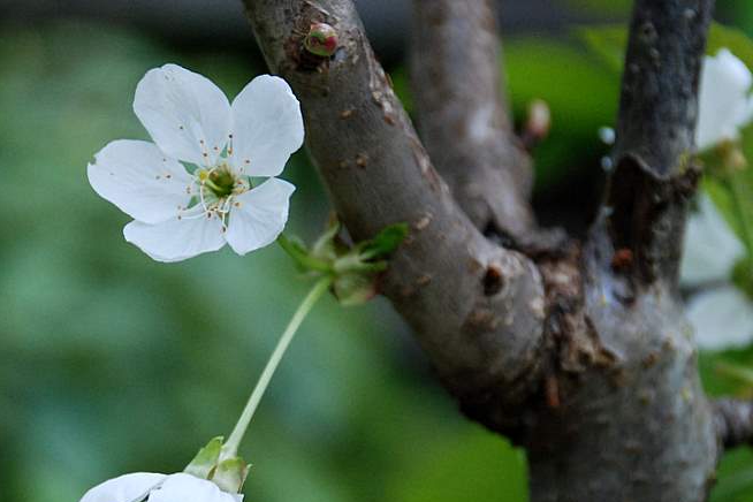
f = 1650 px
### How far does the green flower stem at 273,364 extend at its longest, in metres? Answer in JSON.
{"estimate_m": 0.029}

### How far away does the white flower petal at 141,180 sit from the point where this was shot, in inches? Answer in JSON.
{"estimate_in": 9.1}

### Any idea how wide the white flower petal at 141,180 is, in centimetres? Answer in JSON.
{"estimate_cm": 1.0}

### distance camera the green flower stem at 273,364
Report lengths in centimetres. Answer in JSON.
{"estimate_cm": 22.7}

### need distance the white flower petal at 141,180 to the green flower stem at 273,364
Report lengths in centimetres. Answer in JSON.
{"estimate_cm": 3.2}

